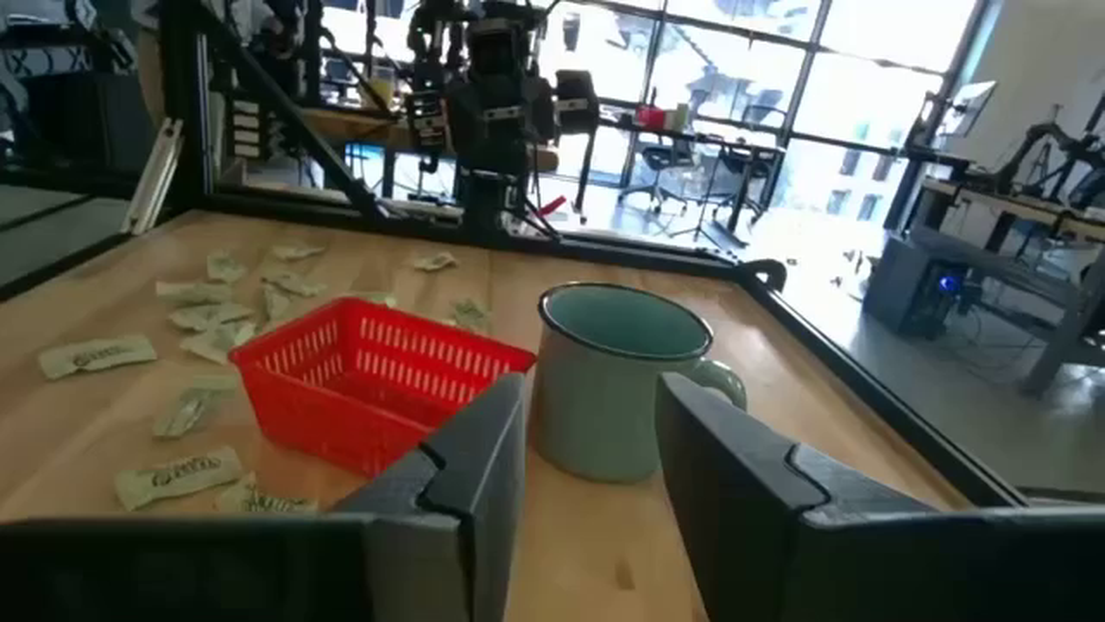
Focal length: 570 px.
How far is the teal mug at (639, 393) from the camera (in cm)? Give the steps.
Physical size: about 13.0 cm
Opposite edges: (639, 291), (639, 479)
Size in the image = 479 - 291 = 188 px
Distance = focal length * physical size / size in the image = 570 * 13.0 / 188 = 39.4 cm
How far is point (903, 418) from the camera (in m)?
0.482
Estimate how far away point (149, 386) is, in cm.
36.4
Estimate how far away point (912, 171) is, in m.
4.007
